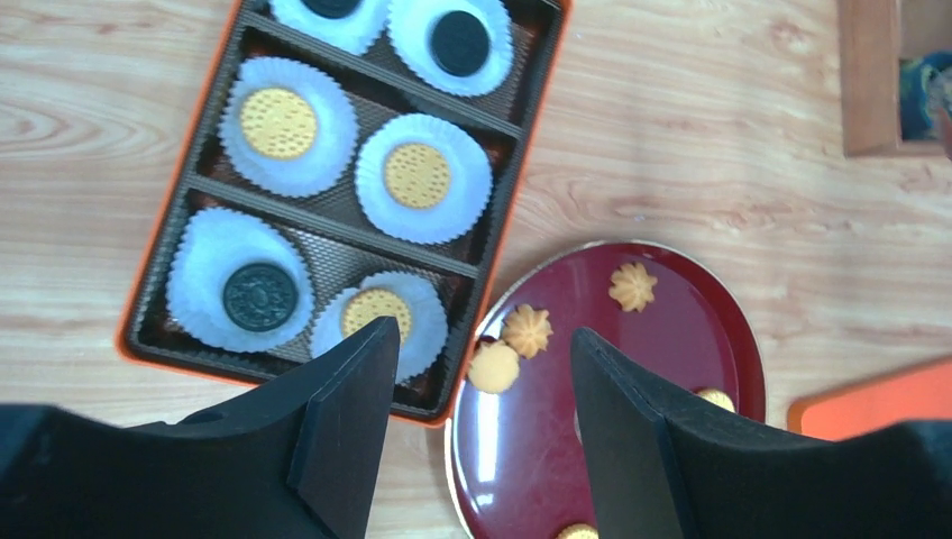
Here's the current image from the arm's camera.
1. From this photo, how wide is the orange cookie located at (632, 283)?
The width across the orange cookie located at (632, 283) works out to 0.040m.
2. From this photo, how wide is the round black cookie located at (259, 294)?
The width across the round black cookie located at (259, 294) works out to 0.046m.
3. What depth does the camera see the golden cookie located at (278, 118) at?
The camera's distance to the golden cookie located at (278, 118) comes out to 0.320m.
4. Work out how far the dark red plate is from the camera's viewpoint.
Relative to the camera, the dark red plate sits at a depth of 0.388m.
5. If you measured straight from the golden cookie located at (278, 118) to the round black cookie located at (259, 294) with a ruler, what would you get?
Measured point to point, the golden cookie located at (278, 118) and the round black cookie located at (259, 294) are 0.117m apart.
